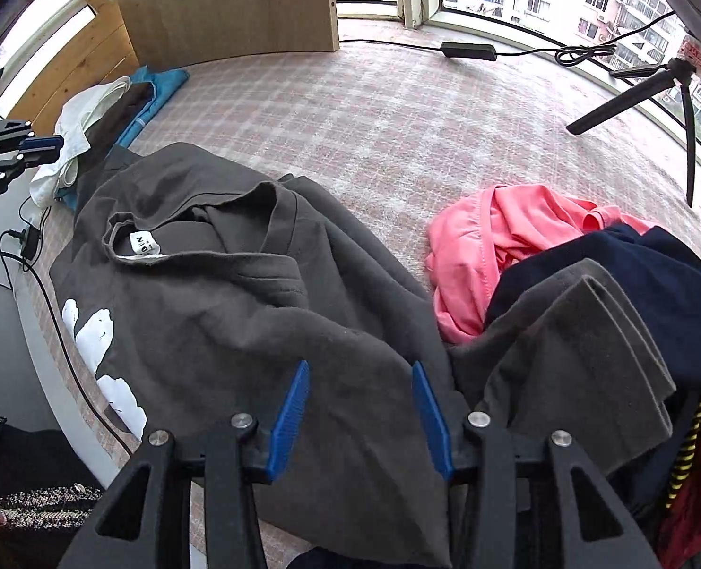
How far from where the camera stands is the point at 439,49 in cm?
28.7

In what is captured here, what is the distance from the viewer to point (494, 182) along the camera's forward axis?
0.222 metres

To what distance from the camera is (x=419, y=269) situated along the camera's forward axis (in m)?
0.213

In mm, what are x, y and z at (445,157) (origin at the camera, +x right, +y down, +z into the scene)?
(85, -114, 235)

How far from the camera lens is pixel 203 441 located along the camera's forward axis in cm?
6.8

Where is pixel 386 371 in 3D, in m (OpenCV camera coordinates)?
(0.019, 0.045, 0.146)

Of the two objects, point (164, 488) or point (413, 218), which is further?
point (413, 218)

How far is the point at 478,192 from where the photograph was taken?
0.218 metres

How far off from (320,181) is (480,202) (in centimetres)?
13.9

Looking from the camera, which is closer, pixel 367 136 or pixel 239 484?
pixel 239 484

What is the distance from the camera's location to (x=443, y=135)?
0.241 m

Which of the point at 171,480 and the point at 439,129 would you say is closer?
the point at 171,480

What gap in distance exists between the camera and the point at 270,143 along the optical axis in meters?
0.277

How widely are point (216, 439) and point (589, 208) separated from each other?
1.000 ft

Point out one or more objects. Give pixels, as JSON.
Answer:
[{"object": "dark grey T-shirt", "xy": [245, 305]}, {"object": "white neck label", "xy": [144, 244]}]

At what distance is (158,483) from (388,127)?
0.992 feet

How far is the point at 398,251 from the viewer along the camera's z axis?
0.721 feet

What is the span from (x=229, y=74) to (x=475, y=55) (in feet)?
1.205
